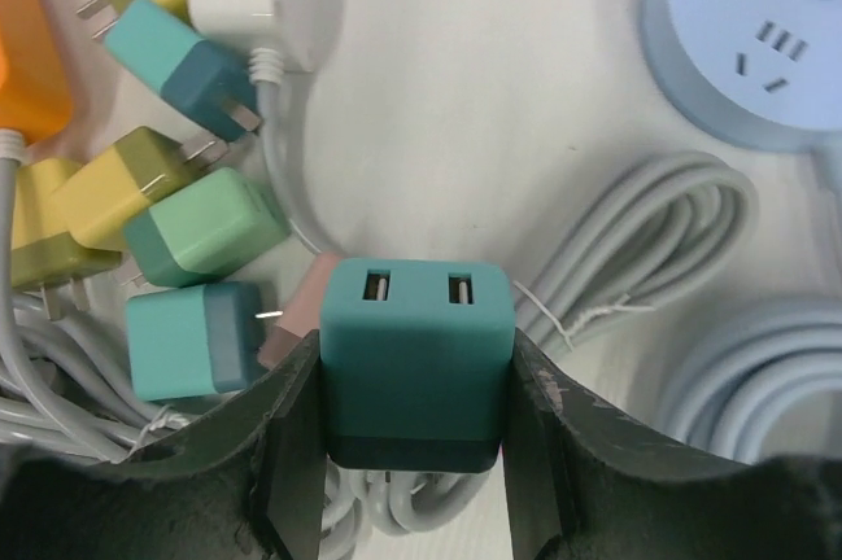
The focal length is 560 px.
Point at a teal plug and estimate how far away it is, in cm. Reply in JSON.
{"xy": [418, 315], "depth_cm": 11.0}
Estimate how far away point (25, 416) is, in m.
0.197
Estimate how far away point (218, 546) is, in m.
0.061
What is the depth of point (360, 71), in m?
0.234
